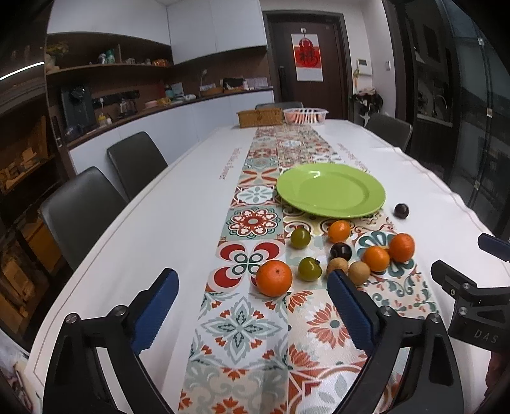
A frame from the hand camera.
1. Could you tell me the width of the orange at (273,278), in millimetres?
39 mm
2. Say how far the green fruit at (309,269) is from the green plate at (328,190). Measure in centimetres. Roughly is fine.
21 cm
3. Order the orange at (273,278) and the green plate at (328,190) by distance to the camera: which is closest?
the orange
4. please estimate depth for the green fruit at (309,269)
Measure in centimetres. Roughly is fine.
21 cm
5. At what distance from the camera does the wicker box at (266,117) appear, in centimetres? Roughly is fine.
101 cm
